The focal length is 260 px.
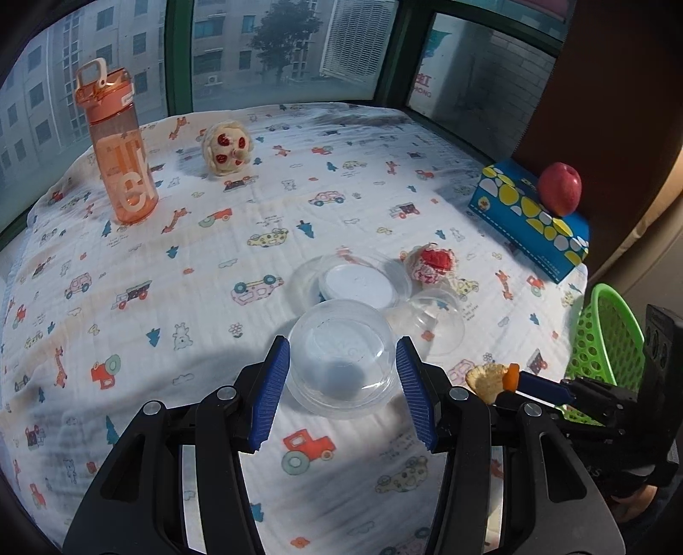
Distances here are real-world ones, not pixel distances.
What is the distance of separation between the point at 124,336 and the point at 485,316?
15.71 inches

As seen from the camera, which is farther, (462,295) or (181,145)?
(181,145)

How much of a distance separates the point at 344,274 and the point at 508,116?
1166mm

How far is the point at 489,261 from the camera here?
341 millimetres

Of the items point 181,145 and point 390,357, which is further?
point 181,145

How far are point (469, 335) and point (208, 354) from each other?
0.866 ft

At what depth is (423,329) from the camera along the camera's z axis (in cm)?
25.8

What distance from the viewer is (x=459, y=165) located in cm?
52.8

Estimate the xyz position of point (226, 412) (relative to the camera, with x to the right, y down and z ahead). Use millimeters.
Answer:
(-36, 42, 68)

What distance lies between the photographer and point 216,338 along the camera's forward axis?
215mm

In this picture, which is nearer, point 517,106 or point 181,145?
point 181,145

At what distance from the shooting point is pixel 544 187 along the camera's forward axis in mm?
301

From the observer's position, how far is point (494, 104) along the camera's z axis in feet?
2.801

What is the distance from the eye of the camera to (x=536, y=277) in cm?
33.4

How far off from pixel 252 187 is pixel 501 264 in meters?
0.385

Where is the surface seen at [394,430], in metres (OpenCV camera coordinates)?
(0.043, 0.129, 0.191)

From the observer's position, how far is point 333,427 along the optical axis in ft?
0.611
